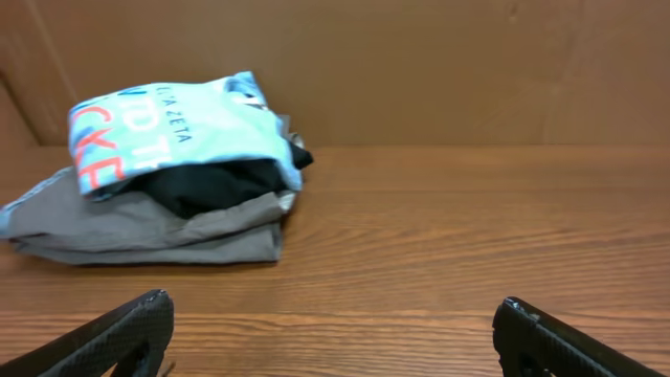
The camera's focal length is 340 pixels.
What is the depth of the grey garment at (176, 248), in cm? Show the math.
True size ≈ 22.7 cm
Opposite edges: (45, 258), (280, 241)
Apparent size = √((280 − 45)² + (258 − 241)²) = 236 px
Distance = focal length × true size / apparent size = 340 × 22.7 / 236 = 32.7 cm
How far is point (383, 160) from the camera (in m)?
0.559
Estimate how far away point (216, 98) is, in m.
0.412
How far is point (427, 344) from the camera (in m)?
0.269
